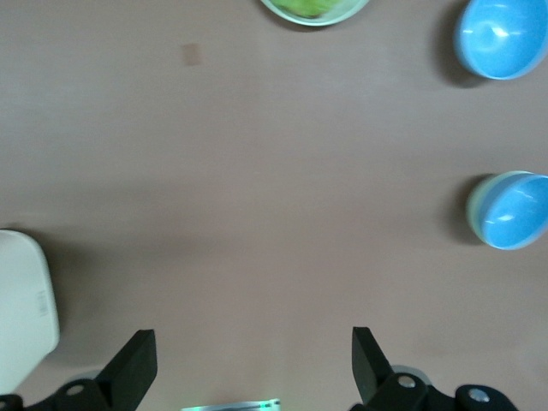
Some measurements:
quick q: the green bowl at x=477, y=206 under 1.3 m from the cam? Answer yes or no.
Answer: Yes.
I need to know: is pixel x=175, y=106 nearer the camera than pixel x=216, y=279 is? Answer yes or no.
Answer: Yes.
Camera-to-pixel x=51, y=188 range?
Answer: Around 0.520 m.
